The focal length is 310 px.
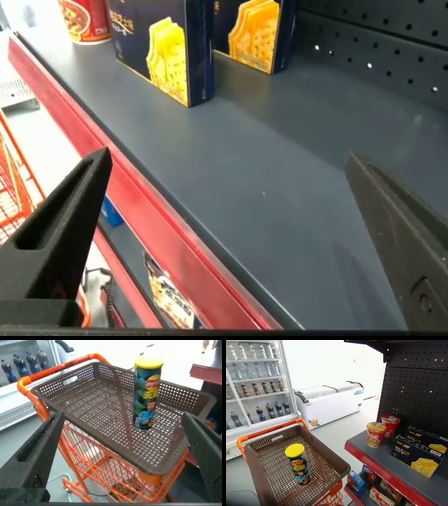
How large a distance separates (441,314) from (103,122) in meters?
0.27

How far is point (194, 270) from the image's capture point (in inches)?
7.74

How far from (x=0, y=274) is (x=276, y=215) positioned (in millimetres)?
167

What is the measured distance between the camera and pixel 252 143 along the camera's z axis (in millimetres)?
260

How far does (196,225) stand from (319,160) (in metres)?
0.11

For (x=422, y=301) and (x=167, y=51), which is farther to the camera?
(x=167, y=51)

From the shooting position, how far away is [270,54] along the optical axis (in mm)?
329

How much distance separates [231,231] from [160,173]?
0.243 feet

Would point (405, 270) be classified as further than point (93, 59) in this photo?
No

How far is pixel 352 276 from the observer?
0.18m

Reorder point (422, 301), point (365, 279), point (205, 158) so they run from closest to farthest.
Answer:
point (422, 301) → point (365, 279) → point (205, 158)

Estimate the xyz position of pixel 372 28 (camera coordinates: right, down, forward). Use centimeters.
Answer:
(15.4, -14.6, 32.8)

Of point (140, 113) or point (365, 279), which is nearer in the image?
point (365, 279)

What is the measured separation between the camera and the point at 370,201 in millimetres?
109

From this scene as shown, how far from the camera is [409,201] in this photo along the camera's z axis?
0.10 m

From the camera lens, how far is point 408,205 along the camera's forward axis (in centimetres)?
9.7

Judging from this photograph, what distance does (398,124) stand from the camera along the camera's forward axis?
28.7 centimetres

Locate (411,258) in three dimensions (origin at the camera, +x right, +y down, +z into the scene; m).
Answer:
(0.052, 0.025, 0.088)

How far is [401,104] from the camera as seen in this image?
0.32 metres

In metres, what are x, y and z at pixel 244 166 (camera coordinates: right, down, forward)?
(0.015, -0.001, 0.241)

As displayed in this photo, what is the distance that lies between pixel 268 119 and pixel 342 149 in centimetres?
7.0

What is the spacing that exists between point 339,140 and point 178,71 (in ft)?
0.50

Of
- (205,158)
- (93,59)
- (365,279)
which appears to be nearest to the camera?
(365,279)
